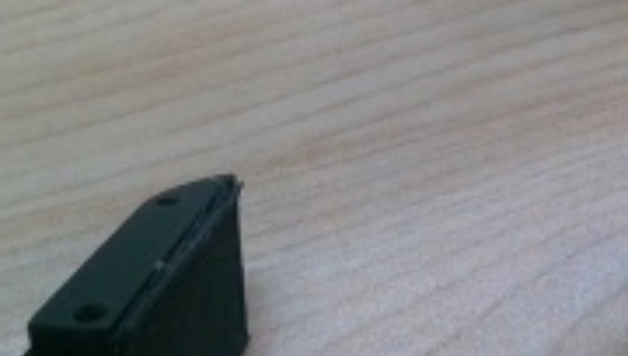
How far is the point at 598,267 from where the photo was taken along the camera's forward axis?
4.33 inches

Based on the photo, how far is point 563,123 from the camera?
12.4 centimetres

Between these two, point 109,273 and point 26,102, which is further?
point 26,102

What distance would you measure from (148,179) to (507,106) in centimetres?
5.9

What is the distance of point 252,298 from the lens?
0.111 meters

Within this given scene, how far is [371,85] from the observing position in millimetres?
129

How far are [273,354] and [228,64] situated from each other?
0.169 ft

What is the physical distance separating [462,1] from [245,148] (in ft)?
0.163

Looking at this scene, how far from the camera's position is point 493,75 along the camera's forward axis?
13.0 centimetres

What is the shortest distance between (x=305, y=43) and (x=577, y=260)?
0.060 metres

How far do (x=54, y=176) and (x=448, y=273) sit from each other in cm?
6.2

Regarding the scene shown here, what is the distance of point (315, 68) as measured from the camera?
0.132 metres

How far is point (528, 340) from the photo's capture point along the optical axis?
10.5cm

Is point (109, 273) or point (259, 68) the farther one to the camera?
point (259, 68)

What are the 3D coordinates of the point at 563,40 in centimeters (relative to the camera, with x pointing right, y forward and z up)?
(4.5, 13.3, 2.5)

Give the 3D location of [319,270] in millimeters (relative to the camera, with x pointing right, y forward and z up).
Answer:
(1, 113, -14)

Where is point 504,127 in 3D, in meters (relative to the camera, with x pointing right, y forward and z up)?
(0.032, 0.124, 0.009)

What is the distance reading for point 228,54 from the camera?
134 mm

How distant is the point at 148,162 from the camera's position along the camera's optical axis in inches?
4.83
